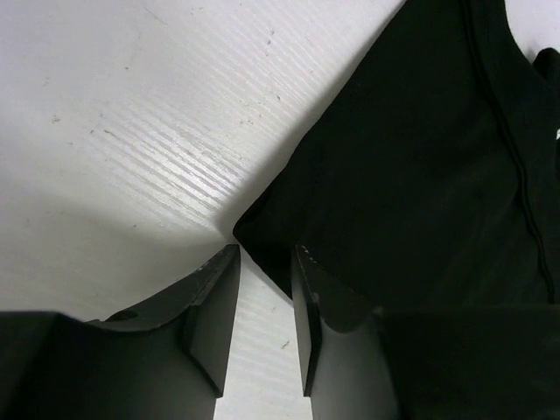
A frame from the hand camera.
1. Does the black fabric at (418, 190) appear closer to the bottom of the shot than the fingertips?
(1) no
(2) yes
1
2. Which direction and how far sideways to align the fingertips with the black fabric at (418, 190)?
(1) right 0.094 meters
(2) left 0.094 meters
1
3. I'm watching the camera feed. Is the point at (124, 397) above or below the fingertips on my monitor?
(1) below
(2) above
1
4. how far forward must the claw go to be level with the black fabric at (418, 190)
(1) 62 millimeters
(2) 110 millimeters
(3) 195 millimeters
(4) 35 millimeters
1
